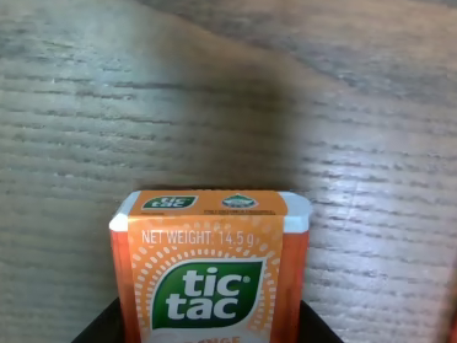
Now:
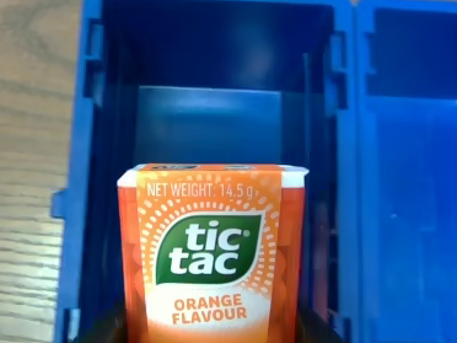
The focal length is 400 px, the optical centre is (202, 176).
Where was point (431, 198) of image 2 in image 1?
out of view
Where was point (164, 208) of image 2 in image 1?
moved
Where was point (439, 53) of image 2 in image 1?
out of view
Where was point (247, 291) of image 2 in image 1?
moved
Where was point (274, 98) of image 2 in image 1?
out of view
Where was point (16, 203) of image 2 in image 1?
out of view
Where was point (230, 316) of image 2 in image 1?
moved
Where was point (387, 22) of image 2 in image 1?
out of view
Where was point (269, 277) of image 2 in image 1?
moved
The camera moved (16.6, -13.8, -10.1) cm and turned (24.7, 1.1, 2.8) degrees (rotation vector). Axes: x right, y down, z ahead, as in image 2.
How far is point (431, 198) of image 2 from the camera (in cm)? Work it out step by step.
Match in image 1: out of view, so can't triangulate
Depth ≈ 21.5 cm
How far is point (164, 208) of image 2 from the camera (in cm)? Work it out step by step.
Match in image 1: it moved, so can't triangulate
Depth ≈ 7.7 cm
